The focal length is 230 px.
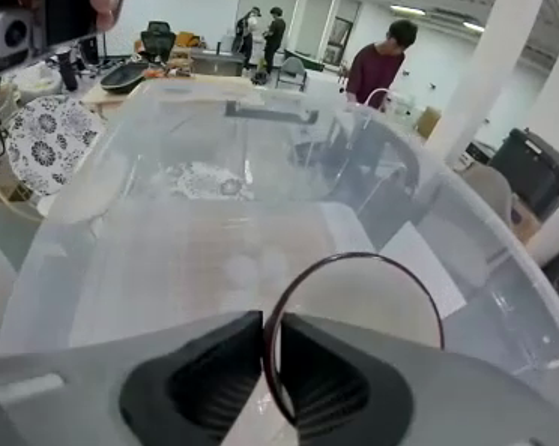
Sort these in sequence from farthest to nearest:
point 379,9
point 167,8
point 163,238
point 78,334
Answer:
point 379,9 > point 167,8 > point 163,238 > point 78,334

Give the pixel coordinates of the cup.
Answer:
[362,302]

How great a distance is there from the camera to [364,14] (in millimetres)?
4253

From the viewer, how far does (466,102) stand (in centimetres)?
124.4

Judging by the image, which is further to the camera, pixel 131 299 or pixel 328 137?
pixel 328 137

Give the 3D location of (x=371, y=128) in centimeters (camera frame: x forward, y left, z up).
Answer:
(42.0, -19.0, 19.0)

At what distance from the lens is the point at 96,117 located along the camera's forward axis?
0.699 meters

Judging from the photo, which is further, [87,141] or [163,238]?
[87,141]

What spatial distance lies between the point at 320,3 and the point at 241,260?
6.847m

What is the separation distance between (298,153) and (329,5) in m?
6.718

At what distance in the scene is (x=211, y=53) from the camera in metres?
2.575

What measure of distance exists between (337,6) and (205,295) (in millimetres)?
7068

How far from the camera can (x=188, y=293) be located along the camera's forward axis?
0.367m

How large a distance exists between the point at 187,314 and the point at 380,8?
23.997 ft

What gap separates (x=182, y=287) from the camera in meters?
0.370

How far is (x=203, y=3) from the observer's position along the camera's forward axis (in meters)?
3.681

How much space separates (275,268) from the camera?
17.44 inches

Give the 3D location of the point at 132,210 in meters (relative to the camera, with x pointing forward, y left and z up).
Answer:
(0.440, 0.320, 0.022)
